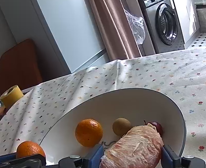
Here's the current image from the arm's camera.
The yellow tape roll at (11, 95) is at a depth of 22.5 in.
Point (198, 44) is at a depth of 81.5 in.
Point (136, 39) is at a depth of 57.9 in.
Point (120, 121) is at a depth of 9.8 in.
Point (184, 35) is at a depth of 79.4 in.
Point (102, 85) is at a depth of 17.0 in.
